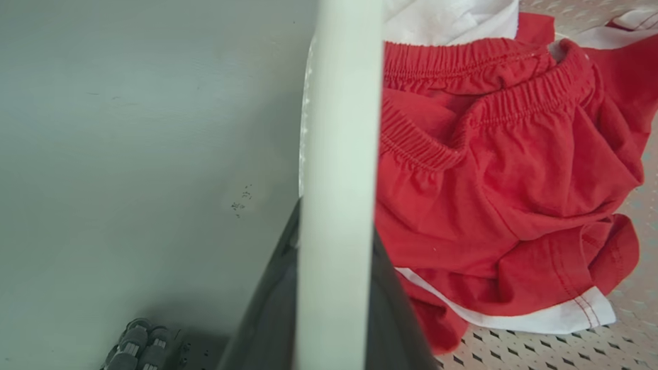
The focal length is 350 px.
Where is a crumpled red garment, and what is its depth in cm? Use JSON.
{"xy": [510, 184], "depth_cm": 16.8}
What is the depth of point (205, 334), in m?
0.388
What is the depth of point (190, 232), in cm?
37.1
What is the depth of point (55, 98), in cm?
30.8
